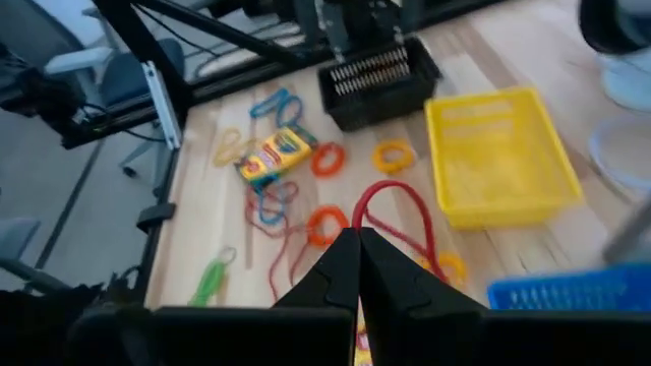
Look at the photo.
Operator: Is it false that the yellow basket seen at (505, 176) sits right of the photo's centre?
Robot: no
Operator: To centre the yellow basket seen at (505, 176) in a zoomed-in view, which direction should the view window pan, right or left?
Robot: right
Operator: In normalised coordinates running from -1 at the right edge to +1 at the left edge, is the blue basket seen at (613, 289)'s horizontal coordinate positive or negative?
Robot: negative
